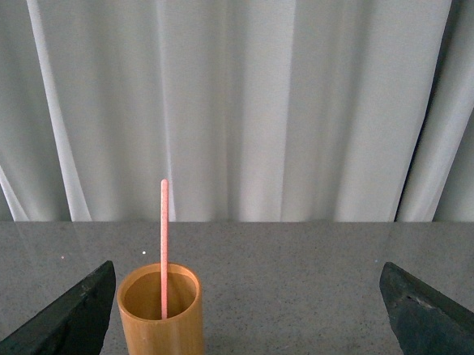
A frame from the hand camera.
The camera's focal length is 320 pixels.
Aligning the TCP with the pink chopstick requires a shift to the left.
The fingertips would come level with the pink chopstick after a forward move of 0.227 meters.
